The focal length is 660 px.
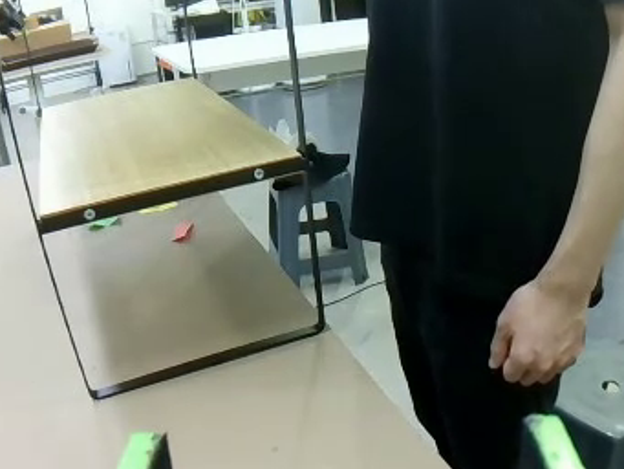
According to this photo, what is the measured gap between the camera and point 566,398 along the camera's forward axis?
42.41 inches

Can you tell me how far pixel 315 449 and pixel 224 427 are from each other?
7.3 centimetres

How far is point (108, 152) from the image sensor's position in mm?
574

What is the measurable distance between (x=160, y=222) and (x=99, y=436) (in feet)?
1.325

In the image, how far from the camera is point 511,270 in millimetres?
614

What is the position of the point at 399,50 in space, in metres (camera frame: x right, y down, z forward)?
(0.089, -0.188, 0.651)

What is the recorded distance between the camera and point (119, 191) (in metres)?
0.473

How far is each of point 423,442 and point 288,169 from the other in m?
0.227

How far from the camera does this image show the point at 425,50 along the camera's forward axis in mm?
621

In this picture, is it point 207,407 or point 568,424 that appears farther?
point 568,424

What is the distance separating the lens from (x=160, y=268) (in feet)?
2.350

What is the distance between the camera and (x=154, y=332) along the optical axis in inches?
23.63

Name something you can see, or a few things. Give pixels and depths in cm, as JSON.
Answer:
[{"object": "shelf", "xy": [149, 143], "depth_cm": 58.5}]

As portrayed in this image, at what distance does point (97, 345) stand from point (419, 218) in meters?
0.355

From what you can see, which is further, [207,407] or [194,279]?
[194,279]

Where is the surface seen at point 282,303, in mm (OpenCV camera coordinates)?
(-28, 66, 629)

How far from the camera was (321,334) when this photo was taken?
575 millimetres

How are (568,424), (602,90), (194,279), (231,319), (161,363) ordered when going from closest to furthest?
(602,90), (161,363), (231,319), (194,279), (568,424)
